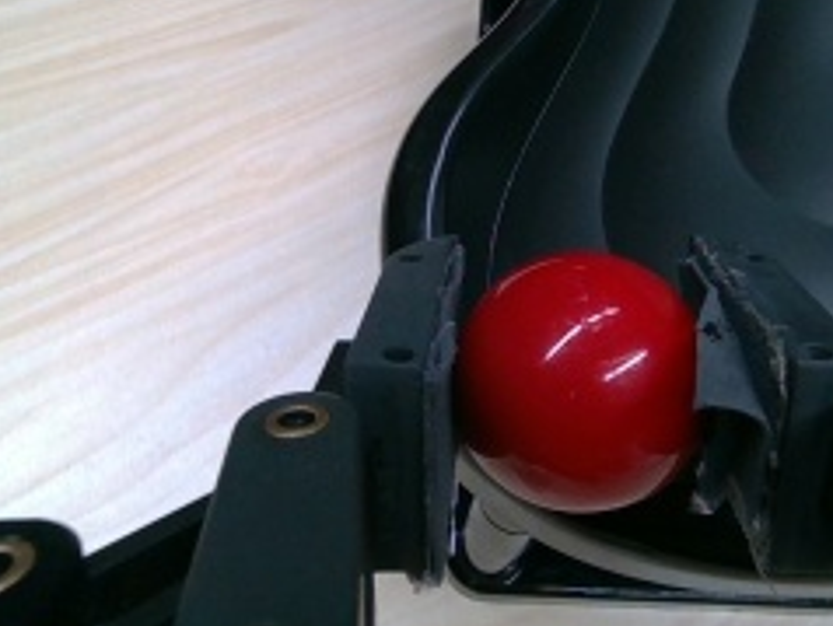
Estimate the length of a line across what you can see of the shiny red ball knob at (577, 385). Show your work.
Real span: about 3.2 cm
Edges: (577, 253), (577, 512)
Apparent span = 512 - 253 = 259 px
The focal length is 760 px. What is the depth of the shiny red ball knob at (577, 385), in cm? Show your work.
Distance from the camera = focal length * real span / apparent span = 760 * 3.2 / 259 = 9.4 cm
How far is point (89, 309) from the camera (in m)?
0.238
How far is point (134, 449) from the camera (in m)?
0.218
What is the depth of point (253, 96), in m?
0.286
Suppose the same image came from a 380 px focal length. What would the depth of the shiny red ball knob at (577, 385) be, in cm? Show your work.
Distance from the camera = focal length * real span / apparent span = 380 * 3.2 / 259 = 4.7 cm
